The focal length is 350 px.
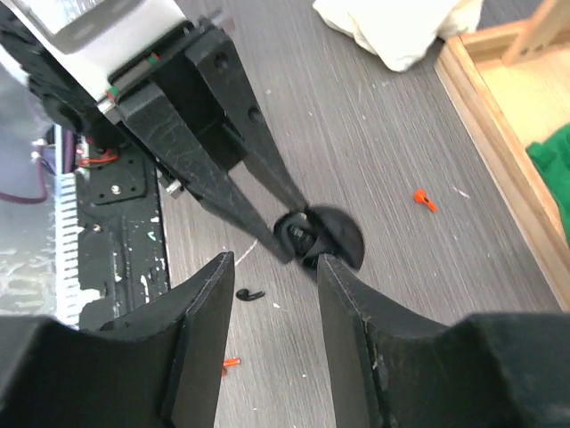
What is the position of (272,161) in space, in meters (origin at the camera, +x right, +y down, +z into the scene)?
(-0.004, -0.031, 0.195)

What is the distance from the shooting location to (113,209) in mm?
435

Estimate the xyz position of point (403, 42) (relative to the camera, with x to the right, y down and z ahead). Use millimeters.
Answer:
(165, -234, 463)

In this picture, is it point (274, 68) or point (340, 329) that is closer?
point (340, 329)

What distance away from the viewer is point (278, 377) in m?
0.37

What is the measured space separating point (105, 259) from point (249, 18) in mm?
414

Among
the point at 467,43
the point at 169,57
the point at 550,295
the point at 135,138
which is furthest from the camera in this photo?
the point at 467,43

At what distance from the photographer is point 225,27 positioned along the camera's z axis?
6.91 inches

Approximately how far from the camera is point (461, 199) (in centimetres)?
43.5

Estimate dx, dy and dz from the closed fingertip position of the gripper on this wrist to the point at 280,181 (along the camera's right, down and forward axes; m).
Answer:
(0.002, -0.038, 0.048)

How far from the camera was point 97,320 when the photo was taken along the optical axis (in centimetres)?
39.1

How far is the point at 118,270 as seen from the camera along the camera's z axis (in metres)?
0.41

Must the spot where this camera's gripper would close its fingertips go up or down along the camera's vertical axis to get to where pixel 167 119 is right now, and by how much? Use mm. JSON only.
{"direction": "up", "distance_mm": 64}

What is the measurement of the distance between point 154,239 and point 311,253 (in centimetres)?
28.6

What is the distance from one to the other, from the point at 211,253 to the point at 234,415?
0.575 ft

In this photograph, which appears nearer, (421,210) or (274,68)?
(421,210)

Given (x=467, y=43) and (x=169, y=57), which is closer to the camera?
(x=169, y=57)

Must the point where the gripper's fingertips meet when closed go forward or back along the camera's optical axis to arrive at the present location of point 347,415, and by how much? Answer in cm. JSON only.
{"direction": "back", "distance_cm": 6.3}

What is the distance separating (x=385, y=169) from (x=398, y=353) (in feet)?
1.41

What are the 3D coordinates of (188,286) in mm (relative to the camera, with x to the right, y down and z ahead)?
(-27, 20, 104)

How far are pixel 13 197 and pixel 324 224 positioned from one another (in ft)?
1.47

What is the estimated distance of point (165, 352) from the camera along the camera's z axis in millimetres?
64

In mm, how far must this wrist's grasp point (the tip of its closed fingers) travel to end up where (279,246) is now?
53

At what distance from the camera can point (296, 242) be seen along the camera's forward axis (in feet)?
0.64

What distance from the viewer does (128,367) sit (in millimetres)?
50

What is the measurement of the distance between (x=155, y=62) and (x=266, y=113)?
332mm

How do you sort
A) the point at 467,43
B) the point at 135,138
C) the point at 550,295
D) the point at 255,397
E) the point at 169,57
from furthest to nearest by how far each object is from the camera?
the point at 467,43 → the point at 550,295 → the point at 255,397 → the point at 135,138 → the point at 169,57
